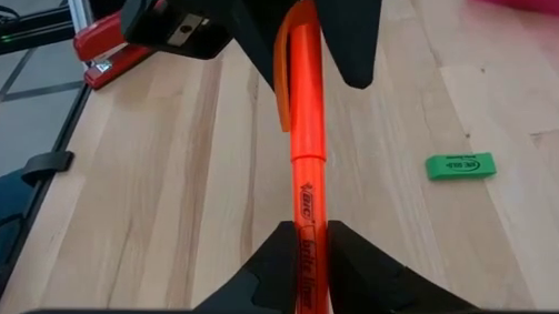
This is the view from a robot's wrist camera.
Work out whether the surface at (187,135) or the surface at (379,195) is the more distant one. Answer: the surface at (187,135)
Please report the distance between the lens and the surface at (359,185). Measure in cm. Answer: approximately 30.1 cm
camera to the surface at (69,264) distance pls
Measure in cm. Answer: approximately 31.4 cm
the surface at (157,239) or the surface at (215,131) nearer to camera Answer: the surface at (157,239)
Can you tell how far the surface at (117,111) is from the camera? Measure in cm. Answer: approximately 43.5 cm
